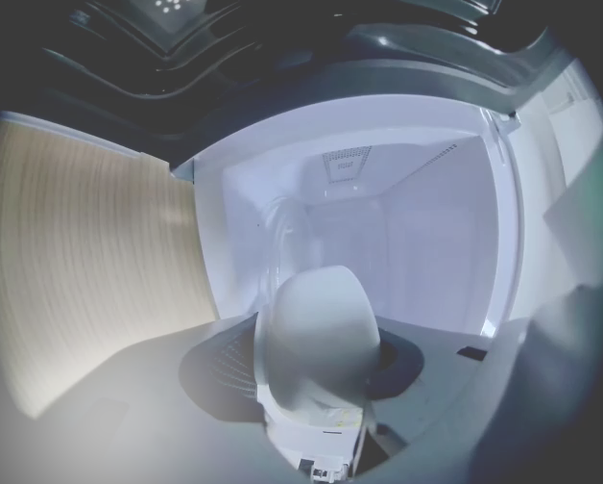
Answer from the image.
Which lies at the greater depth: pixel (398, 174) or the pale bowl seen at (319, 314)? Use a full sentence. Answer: For pixel (398, 174) versus the pale bowl seen at (319, 314), the deeper object is pixel (398, 174).
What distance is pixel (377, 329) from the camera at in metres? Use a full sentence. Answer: Relative to the camera, pixel (377, 329) sits at a depth of 0.068 meters.
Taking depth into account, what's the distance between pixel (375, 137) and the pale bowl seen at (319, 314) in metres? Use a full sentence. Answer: The segment joining pixel (375, 137) and the pale bowl seen at (319, 314) has a length of 0.105 meters.
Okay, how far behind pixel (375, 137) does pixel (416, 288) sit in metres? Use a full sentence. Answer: The range offset of pixel (416, 288) beyond pixel (375, 137) is 0.129 meters.
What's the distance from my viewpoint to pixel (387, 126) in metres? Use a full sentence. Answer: The camera sees pixel (387, 126) at a depth of 0.058 meters.
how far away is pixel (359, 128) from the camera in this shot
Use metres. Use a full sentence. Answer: Pixel (359, 128) lies at roughly 0.063 meters from the camera.
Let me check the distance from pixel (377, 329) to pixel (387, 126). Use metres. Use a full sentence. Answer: The vector from pixel (377, 329) to pixel (387, 126) has a length of 0.111 meters.
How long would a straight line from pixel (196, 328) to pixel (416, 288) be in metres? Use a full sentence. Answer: The direct distance between pixel (196, 328) and pixel (416, 288) works out to 0.281 meters.
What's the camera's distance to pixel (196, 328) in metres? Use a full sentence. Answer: Seen from the camera, pixel (196, 328) lies at a depth of 0.066 meters.
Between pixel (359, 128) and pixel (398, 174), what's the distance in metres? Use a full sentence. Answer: The vector from pixel (359, 128) to pixel (398, 174) has a length of 0.156 meters.
